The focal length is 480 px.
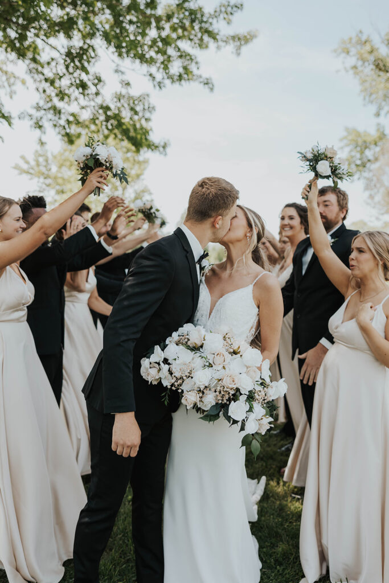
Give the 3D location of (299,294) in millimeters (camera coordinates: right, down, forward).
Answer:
(1091, 33, 5004)

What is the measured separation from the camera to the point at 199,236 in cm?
285

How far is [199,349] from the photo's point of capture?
267cm

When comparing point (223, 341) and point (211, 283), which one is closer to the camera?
point (223, 341)

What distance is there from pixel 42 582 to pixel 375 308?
3006 mm

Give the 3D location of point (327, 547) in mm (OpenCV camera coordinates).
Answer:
(959, 1843, 3461)

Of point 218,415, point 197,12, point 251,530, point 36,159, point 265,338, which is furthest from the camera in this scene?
point 36,159

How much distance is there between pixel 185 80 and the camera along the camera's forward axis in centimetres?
861

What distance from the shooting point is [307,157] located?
171 inches

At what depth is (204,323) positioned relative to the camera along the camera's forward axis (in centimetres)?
323

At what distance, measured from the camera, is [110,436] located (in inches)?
107

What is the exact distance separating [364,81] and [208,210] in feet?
86.3

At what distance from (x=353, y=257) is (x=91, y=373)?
2115 millimetres

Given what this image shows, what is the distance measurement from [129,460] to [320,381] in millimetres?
1686

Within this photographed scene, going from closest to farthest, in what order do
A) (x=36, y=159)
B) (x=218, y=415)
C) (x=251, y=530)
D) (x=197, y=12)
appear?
1. (x=218, y=415)
2. (x=251, y=530)
3. (x=197, y=12)
4. (x=36, y=159)

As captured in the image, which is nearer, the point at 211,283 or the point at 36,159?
the point at 211,283

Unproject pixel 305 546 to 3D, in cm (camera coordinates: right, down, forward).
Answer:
(81, 186, 350)

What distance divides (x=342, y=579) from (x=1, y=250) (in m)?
3.29

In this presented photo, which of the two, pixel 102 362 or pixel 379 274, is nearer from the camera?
pixel 102 362

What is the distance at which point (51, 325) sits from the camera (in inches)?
174

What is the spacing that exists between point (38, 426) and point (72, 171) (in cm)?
2687

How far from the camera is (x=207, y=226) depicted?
2848 mm

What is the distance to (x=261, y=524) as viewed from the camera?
4230 mm
